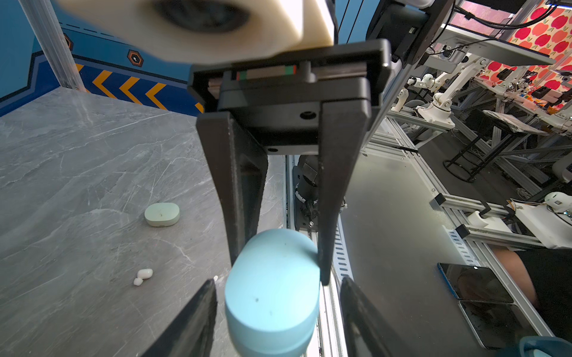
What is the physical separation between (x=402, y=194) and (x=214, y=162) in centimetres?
69.9

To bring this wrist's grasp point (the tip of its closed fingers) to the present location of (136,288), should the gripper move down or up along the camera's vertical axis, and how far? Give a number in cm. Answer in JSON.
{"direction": "down", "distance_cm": 11.8}

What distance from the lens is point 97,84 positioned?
26.30 inches

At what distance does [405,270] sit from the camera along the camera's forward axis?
1.507ft

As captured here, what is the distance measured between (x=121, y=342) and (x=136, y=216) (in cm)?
19.6

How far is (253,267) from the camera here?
0.304ft

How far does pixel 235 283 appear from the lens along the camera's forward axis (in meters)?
0.087

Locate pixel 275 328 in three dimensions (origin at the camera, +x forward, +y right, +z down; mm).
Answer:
(72, -2, 52)

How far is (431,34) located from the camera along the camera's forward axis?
0.299m

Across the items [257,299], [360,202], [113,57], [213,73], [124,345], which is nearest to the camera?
[257,299]

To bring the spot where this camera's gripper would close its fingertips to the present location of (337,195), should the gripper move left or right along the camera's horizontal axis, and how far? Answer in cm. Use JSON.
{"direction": "right", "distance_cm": 2.6}

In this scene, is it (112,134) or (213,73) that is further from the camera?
(112,134)

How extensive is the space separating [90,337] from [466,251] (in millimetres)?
811

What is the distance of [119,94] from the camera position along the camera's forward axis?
0.688m

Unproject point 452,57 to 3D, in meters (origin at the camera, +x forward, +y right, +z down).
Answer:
(0.655, 0.564, -0.361)

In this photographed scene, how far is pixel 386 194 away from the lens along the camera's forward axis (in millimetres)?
627

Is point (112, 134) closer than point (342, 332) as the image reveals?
No

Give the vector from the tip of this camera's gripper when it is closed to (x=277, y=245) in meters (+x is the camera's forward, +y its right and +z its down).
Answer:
(0.009, -0.002, -0.016)

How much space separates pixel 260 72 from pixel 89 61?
0.836 meters

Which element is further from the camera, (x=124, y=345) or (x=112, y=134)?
(x=112, y=134)

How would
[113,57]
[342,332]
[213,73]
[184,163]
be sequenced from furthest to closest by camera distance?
[113,57] > [184,163] > [342,332] > [213,73]

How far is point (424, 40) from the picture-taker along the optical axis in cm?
30.4

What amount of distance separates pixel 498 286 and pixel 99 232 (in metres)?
0.885

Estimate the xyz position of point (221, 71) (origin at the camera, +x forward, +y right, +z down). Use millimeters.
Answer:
(106, -31, -51)

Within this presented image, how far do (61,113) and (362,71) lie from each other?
2.529 feet

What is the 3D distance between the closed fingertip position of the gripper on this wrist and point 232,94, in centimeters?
9.0

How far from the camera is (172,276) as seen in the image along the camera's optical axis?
341 mm
